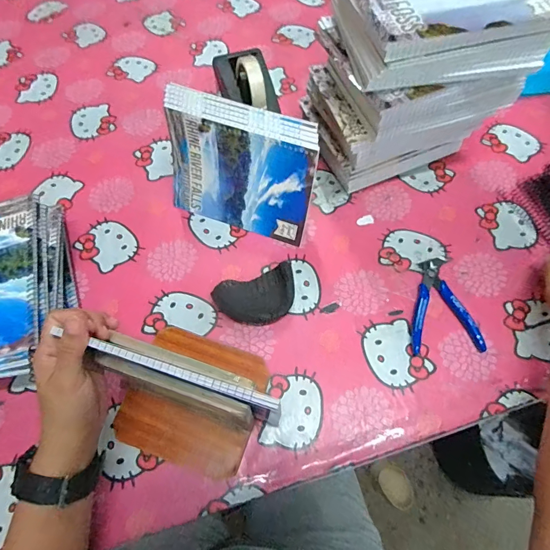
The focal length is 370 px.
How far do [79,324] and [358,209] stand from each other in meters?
0.393

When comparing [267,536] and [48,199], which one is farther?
[48,199]

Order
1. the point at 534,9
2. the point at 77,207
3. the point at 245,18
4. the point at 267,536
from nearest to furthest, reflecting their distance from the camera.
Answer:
the point at 534,9, the point at 267,536, the point at 77,207, the point at 245,18

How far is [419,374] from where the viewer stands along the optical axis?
0.439 m

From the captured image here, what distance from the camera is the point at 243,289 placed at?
478 mm

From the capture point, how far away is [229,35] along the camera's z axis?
2.448ft

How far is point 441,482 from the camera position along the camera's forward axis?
3.616ft

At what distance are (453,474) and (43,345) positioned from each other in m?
1.202

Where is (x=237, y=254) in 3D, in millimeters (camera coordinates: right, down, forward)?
(-52, -28, 514)

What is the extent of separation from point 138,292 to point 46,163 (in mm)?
292

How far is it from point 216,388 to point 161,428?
14.3cm

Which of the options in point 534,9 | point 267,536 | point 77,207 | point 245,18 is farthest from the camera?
point 245,18

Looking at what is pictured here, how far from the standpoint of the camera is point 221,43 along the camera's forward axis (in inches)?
28.54

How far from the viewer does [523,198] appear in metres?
0.542

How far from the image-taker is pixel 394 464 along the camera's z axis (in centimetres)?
111.3

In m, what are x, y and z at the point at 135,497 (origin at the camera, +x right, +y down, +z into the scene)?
(-0.145, 0.231, 0.387)

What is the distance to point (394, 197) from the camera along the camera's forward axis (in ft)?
1.814

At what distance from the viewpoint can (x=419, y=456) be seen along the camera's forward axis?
1.128 m

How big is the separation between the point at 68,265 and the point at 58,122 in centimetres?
29.7

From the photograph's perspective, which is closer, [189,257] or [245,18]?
[189,257]

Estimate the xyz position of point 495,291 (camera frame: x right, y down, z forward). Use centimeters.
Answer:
(28.5, 2.1, 48.2)

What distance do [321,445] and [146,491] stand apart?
0.624 feet
